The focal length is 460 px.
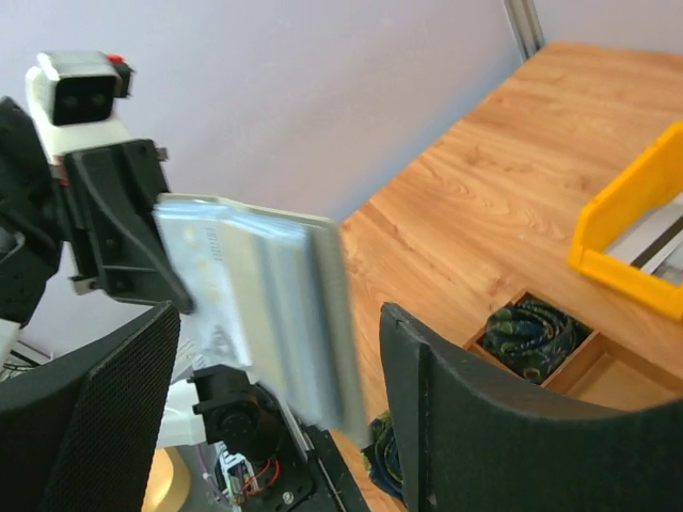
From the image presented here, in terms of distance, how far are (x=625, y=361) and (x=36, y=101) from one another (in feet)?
1.752

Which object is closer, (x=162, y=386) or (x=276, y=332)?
(x=162, y=386)

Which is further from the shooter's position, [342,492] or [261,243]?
[342,492]

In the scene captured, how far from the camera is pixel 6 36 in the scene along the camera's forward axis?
0.528 metres

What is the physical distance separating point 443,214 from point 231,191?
344mm

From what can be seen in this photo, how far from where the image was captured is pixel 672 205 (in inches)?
20.97

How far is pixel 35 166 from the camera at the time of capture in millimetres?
321

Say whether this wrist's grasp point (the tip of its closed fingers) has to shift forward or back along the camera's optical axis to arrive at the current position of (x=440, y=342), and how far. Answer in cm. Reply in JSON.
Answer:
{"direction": "back", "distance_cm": 3.8}

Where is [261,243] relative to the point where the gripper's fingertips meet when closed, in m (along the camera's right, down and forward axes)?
(-0.013, -0.024, 0.043)

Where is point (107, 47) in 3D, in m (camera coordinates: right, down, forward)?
(-0.313, -0.279, 0.582)

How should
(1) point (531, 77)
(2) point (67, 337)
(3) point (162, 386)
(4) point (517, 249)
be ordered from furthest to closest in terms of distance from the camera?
(1) point (531, 77), (2) point (67, 337), (4) point (517, 249), (3) point (162, 386)

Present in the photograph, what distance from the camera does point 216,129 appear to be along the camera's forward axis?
69.5cm

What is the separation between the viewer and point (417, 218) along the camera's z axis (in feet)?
2.461

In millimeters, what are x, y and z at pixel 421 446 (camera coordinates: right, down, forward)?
(17, 41, 101)

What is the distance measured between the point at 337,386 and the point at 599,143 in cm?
61.6

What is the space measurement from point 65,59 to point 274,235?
0.649 feet

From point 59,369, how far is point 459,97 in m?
0.877

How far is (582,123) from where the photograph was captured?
2.274ft

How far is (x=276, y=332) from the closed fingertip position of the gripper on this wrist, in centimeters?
6.1

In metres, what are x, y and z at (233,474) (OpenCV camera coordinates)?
(-0.148, 0.298, 0.615)

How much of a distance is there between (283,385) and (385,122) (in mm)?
677

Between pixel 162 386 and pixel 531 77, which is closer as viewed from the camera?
pixel 162 386

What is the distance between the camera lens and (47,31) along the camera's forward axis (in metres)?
0.544

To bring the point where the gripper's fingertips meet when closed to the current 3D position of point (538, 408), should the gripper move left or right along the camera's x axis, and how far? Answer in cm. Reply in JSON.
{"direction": "right", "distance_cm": 4.9}

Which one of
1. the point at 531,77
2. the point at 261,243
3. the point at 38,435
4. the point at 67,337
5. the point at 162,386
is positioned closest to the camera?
the point at 38,435

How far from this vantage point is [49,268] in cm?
34.6

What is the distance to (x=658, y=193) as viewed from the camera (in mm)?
539
